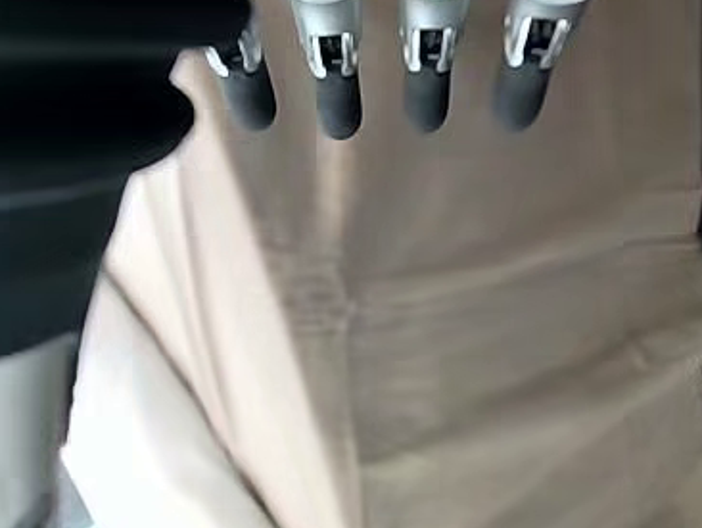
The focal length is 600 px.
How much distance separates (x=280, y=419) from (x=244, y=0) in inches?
14.32

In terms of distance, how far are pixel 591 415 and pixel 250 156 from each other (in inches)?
13.49

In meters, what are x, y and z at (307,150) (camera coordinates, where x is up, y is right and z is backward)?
(0.071, -0.027, -0.374)

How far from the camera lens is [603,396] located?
50.2cm

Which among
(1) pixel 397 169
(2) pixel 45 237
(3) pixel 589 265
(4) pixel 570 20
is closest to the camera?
(2) pixel 45 237

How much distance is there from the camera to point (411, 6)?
0.140 meters

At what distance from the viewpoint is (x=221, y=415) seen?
0.436 metres

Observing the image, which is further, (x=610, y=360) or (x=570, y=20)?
(x=610, y=360)

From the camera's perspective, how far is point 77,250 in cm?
7.1

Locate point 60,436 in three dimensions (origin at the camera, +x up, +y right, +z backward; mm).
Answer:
(-24, -41, -87)

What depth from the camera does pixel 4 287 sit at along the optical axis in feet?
0.205

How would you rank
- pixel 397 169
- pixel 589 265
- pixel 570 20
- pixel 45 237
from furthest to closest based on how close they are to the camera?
pixel 589 265 → pixel 397 169 → pixel 570 20 → pixel 45 237

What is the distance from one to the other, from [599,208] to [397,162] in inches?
7.82

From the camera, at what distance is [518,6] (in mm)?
121

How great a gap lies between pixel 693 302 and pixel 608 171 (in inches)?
6.16

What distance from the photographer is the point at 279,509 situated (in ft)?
1.429

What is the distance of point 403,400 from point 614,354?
8.21 inches

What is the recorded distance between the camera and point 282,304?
0.380 metres

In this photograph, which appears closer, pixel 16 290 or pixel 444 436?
pixel 16 290

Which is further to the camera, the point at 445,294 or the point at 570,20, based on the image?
the point at 445,294

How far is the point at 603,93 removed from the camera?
494 millimetres

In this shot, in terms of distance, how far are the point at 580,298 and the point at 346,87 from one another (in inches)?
14.85

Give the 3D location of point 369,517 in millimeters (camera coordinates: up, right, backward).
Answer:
(-164, 12, -404)
